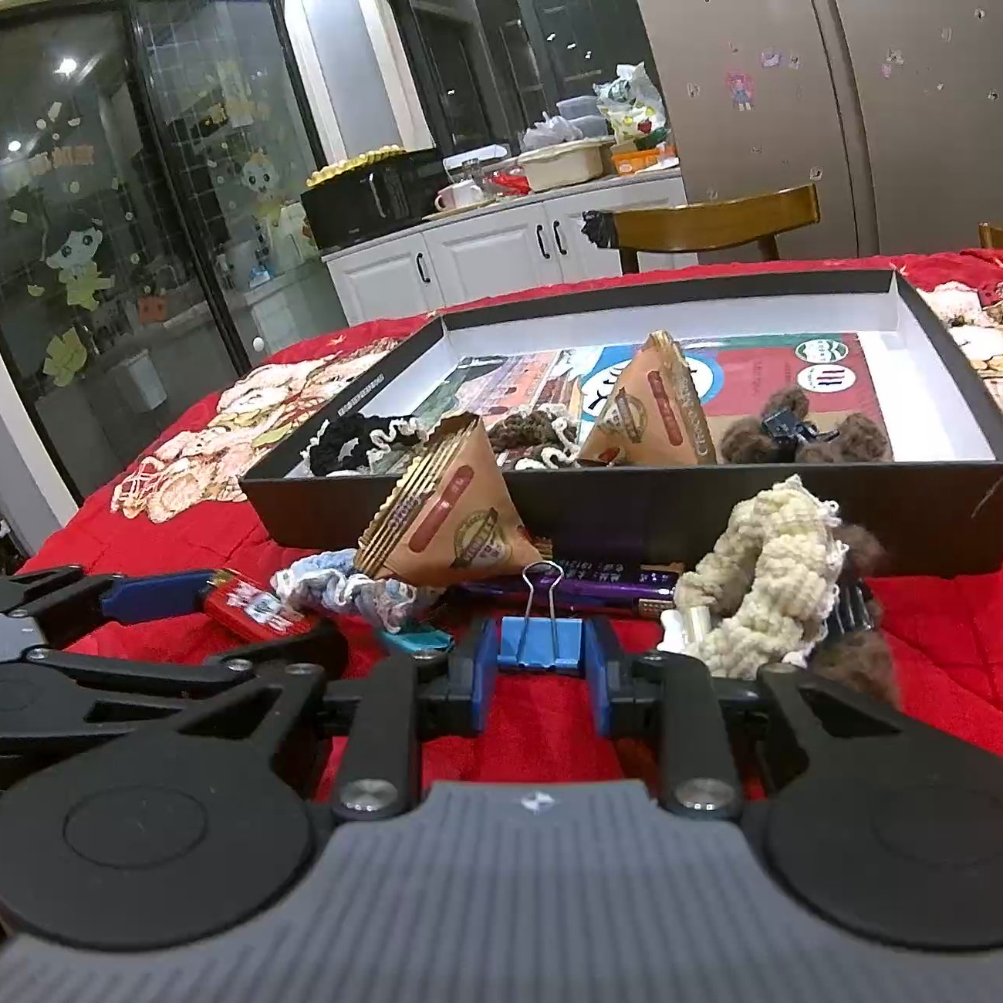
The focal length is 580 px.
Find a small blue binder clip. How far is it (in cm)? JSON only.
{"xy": [530, 642], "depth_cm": 13.3}
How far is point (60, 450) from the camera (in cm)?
115.5
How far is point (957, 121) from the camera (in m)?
0.82
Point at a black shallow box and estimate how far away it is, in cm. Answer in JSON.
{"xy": [941, 506], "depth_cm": 13.6}
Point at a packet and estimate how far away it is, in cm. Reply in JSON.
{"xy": [449, 524], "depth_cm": 17.1}
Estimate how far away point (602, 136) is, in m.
1.67
